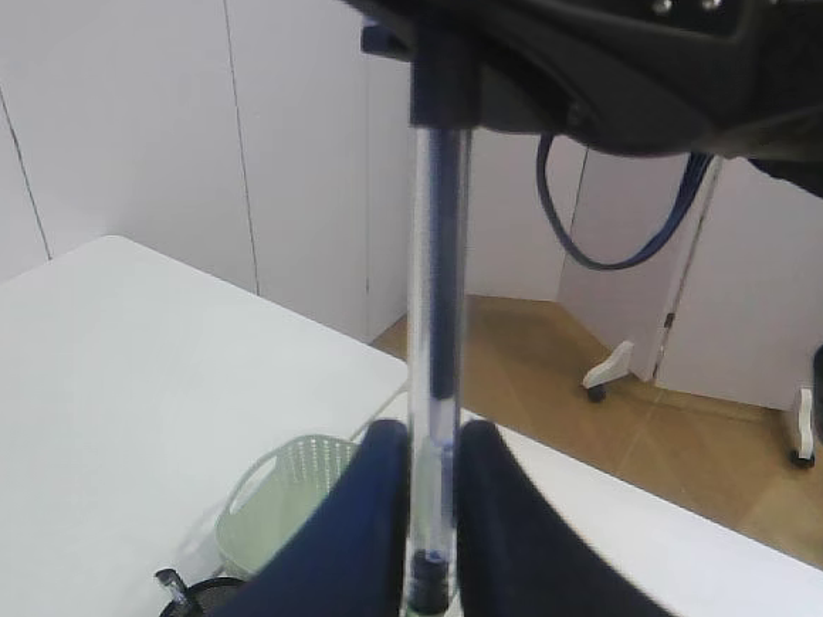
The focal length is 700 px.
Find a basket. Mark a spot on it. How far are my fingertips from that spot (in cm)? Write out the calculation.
Where the fingertips would meet: at (432, 471), depth ≈ 12.0 cm
Basket: at (266, 509), depth ≈ 64.7 cm
Forward = object depth - fingertip depth = 64.7 - 12.0 = 52.7 cm
Right of the fingertips ≈ -14.4 cm
Down from the fingertips ≈ 17.3 cm
Total distance = sqrt(forward^2 + right^2 + down^2) = sqrt(52.7^2 + (-14.4)^2 + 17.3^2) = 57.3 cm
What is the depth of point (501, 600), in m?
0.072
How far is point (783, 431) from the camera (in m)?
1.896
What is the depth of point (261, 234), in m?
1.464
